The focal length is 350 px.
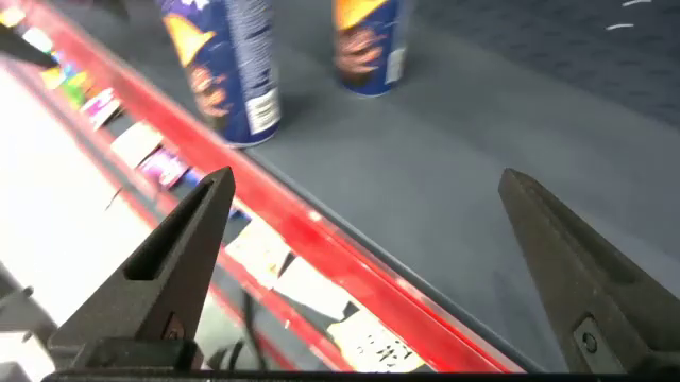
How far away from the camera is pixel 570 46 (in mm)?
339

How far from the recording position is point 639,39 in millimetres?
303

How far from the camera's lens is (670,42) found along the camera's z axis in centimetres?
29.2

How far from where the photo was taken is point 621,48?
0.315m

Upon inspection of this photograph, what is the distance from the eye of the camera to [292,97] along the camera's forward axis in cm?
33.5

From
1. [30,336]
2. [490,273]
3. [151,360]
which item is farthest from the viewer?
[30,336]

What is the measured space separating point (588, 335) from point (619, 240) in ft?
0.736

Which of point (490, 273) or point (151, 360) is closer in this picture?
point (151, 360)

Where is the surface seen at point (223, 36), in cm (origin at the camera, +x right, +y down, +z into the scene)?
(-6.6, -9.2, 20.8)

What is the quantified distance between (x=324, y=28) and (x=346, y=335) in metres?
0.472

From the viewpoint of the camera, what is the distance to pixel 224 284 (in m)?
1.106

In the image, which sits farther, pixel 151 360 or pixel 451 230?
pixel 451 230

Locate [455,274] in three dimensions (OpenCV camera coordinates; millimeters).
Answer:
(79, 55, 228)

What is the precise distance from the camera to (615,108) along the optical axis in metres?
0.337

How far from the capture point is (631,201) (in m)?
0.270

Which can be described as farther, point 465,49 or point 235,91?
point 465,49

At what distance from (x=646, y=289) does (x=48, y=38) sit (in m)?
0.604

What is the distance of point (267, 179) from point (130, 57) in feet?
0.764

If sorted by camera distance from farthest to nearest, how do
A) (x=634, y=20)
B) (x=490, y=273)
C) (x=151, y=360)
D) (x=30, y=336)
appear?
(x=30, y=336)
(x=634, y=20)
(x=490, y=273)
(x=151, y=360)

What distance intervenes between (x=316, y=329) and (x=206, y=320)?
708 millimetres

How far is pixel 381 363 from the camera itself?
56.0 centimetres

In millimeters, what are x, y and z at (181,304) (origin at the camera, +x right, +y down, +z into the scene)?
(-37, 28, 85)

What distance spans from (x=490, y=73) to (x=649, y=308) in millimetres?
339
